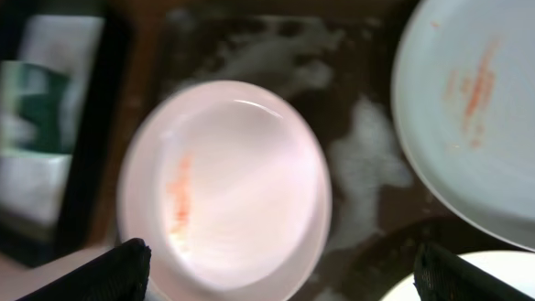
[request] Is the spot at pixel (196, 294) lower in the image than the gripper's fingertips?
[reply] yes
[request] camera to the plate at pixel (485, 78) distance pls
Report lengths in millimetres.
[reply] 184 millimetres
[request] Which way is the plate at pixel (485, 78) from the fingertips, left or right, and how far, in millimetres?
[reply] 128 millimetres right
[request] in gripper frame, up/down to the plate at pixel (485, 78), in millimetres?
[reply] 34 millimetres up
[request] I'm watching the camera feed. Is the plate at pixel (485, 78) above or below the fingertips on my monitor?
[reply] above
